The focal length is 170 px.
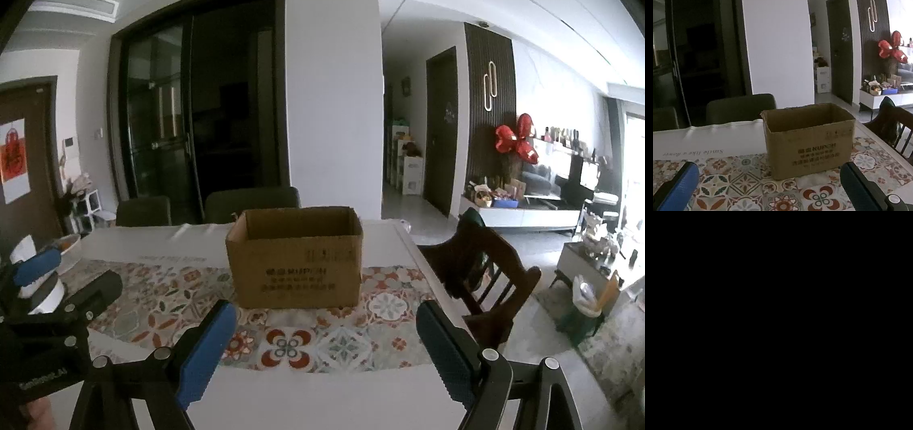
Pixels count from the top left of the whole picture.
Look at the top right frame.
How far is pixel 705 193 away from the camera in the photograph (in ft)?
1.25

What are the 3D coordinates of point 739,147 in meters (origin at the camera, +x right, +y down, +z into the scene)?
(-0.158, 0.156, 0.602)

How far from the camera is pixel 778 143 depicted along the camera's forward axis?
0.39 metres

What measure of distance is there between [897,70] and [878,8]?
1101 mm

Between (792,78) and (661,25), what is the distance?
145.9 centimetres

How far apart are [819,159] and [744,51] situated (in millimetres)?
1257

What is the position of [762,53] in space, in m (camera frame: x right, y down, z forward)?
(-0.179, -0.463, 1.475)

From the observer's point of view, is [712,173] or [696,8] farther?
[696,8]

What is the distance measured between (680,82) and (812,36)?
3.70 m

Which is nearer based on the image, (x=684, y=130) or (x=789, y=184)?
(x=789, y=184)

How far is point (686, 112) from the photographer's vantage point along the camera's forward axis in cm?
162.1

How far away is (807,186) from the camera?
40.2cm

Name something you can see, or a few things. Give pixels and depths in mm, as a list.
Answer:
- patterned tile-print runner (744,192): 392 mm

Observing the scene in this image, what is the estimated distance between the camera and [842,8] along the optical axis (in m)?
2.68

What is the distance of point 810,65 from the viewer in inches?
62.74

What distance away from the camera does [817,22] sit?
12.659 ft

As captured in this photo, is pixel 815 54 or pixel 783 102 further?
pixel 815 54

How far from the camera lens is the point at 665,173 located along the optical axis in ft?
1.47
